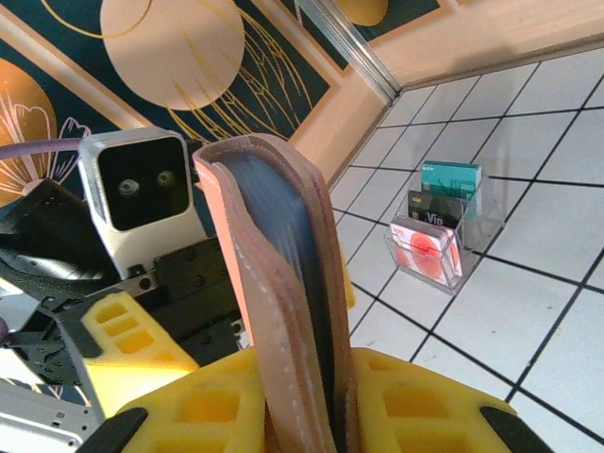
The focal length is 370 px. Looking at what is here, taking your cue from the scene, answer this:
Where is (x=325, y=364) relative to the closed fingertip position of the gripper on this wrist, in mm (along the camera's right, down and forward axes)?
(2, -10, -25)

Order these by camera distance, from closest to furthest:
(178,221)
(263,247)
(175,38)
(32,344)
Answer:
(263,247)
(178,221)
(32,344)
(175,38)

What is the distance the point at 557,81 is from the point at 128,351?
0.557m

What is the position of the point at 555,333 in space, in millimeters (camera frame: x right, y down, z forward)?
(205, 83, 298)

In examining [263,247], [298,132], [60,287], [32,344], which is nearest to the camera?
[263,247]

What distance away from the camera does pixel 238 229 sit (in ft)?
0.216

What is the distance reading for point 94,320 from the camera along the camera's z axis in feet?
0.455

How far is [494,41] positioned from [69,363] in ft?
2.258

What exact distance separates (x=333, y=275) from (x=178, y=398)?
37 mm

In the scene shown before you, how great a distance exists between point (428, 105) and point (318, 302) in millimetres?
686

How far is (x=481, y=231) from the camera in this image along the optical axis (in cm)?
38.9

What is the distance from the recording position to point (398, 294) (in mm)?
450

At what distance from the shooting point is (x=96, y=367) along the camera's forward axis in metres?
0.118

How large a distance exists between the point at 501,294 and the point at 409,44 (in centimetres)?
54.9

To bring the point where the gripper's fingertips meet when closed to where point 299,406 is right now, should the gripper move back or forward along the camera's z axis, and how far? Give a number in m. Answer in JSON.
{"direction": "back", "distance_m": 0.034}

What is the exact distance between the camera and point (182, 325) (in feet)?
0.624

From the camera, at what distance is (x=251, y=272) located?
6.2 centimetres

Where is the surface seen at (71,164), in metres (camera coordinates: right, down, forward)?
(-0.383, -0.109, 0.614)

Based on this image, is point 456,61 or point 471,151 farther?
point 456,61

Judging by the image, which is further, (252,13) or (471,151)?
(252,13)

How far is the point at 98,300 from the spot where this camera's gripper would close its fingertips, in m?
0.104

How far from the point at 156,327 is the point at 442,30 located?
0.684m

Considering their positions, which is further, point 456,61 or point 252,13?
point 252,13

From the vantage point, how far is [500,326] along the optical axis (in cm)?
33.5

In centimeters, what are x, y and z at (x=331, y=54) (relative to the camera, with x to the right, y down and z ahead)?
(6.5, -38.0, 80.1)

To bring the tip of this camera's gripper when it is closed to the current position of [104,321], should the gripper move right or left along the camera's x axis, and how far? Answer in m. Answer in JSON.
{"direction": "left", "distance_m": 0.079}

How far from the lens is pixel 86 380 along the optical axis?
127mm
